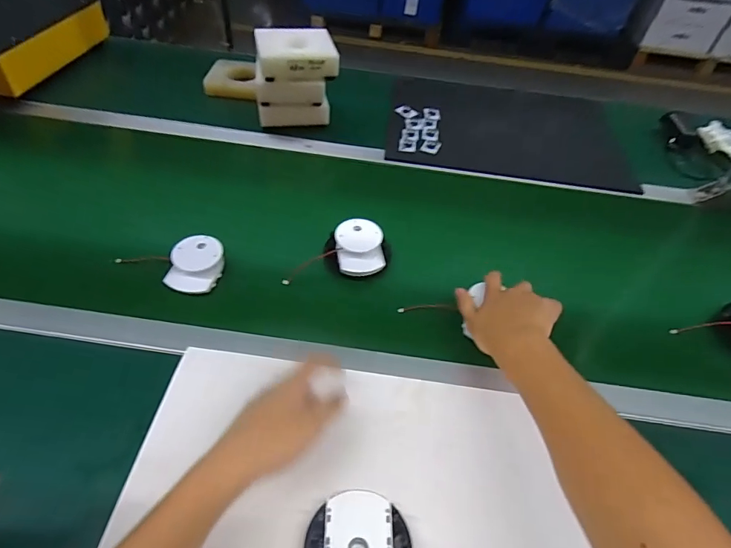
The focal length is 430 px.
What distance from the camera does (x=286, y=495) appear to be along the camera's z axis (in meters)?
0.44

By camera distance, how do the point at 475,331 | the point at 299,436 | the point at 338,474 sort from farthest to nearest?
1. the point at 475,331
2. the point at 338,474
3. the point at 299,436

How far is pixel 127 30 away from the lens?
2.18 meters

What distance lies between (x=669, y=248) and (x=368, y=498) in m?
0.78

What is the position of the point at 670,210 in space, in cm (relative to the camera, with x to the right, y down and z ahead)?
(57.6, -12.0, 82.2)

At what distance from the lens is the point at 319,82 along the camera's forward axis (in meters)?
0.80

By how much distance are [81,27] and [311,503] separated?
1048 millimetres

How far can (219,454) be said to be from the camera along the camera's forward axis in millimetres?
345

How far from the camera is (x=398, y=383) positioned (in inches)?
20.08

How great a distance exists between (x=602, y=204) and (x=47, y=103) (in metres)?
1.15

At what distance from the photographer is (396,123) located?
891mm

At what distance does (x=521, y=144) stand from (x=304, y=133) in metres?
0.46

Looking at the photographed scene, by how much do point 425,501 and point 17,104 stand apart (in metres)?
1.02

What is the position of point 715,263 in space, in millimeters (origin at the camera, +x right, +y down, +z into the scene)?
(664, -20, 826)

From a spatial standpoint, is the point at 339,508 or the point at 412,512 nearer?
the point at 339,508

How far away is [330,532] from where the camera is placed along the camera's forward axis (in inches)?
15.58

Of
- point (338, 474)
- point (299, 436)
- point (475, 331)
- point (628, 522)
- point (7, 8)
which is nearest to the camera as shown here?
point (628, 522)

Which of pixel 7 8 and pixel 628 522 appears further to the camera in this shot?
pixel 7 8

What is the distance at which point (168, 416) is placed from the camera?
47.3 centimetres

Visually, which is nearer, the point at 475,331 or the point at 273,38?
the point at 475,331

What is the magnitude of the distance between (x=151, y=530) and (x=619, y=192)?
35.11 inches

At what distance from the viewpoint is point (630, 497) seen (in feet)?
0.94

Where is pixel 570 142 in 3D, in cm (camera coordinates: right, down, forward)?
(41.8, -26.9, 88.7)
